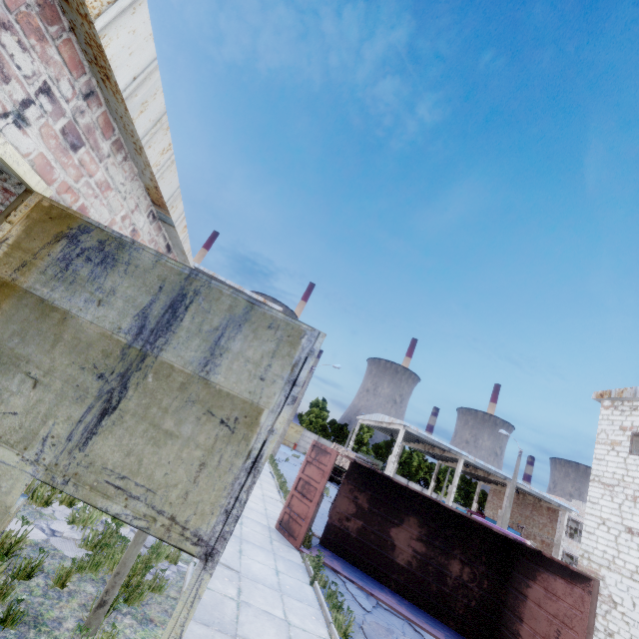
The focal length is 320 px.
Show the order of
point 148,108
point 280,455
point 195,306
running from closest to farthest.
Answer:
point 195,306 → point 148,108 → point 280,455

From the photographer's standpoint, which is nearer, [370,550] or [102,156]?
[102,156]

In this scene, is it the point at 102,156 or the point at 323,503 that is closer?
the point at 102,156

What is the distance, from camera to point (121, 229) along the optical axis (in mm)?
4043

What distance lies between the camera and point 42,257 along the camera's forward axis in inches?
99.7

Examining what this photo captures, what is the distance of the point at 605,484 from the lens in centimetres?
1452

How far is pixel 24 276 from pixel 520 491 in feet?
167

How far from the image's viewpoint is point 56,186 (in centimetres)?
288

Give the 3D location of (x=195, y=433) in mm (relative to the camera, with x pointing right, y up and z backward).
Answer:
(-901, -829, -2316)

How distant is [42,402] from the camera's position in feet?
7.35

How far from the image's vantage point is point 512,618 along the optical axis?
877 cm

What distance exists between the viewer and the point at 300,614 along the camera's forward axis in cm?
652

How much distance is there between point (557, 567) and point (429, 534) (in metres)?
3.39

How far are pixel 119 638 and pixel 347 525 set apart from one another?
8477mm

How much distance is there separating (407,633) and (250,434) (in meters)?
9.41

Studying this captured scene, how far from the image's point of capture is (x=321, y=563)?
8891 millimetres

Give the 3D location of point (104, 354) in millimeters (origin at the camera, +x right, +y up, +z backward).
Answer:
(-1607, -265, -2387)

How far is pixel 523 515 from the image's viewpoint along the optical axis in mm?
38594

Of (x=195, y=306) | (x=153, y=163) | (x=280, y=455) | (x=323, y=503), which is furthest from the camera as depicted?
(x=280, y=455)

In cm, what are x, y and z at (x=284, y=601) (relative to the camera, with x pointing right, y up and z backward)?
(-74, -592, -671)

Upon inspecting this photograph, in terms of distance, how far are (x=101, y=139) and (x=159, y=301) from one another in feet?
6.13

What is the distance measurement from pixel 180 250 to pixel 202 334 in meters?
3.69

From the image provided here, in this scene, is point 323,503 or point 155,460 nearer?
point 155,460
